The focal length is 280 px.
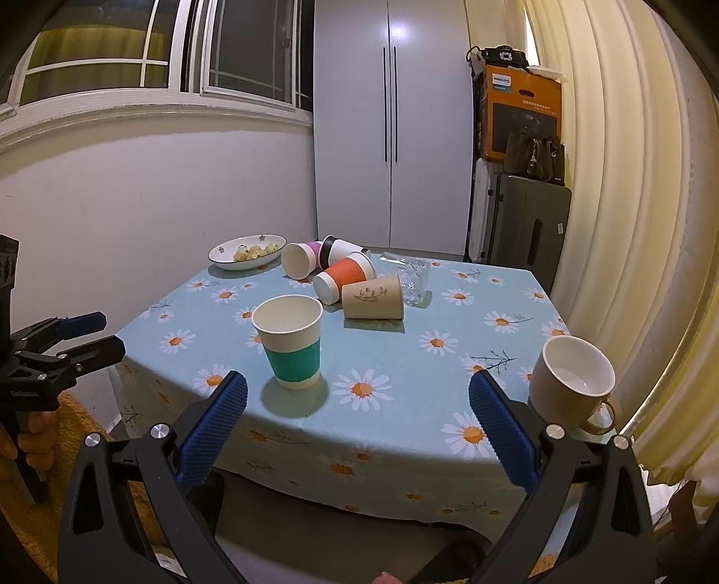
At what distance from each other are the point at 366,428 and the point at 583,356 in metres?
0.263

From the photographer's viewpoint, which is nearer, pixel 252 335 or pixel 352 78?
pixel 252 335

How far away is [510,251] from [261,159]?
1.270m

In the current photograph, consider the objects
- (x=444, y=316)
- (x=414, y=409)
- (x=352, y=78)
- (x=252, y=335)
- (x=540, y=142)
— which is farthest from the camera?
(x=352, y=78)

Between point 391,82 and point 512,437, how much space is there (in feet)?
5.986

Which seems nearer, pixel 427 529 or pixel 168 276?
pixel 427 529

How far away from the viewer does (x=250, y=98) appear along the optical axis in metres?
0.943

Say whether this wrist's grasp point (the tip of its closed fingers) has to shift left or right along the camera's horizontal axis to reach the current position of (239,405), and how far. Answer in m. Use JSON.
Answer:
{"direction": "left", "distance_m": 0.049}

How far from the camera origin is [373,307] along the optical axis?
396 millimetres

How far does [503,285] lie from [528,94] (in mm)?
1213

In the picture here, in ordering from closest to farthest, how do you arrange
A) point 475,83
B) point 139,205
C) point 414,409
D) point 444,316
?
point 414,409
point 444,316
point 139,205
point 475,83

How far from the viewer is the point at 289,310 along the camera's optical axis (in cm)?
30.9

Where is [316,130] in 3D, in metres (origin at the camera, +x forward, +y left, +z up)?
(1.540, 0.255, 1.092)

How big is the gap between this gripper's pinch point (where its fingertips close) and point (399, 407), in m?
0.174

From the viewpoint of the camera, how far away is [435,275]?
56.6cm

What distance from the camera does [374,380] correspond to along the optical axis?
31.4 centimetres

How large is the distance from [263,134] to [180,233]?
686mm

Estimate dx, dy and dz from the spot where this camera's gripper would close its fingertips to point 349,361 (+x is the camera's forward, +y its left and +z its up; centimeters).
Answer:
(21.6, 0.9, -4.4)

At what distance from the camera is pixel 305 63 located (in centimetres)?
130.2

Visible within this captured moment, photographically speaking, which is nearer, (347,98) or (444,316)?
(444,316)

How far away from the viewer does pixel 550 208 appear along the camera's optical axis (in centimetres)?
97.5

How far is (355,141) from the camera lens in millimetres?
1529

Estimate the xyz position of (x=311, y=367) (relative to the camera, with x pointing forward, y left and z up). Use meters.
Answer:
(0.293, 0.048, -0.075)

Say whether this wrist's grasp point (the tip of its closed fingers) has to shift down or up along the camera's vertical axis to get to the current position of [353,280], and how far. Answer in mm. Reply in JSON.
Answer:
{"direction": "up", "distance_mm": 67}

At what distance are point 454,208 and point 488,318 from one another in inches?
53.50

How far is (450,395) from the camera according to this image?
0.945 ft

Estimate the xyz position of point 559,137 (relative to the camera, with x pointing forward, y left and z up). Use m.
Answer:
(0.937, -1.038, 0.821)
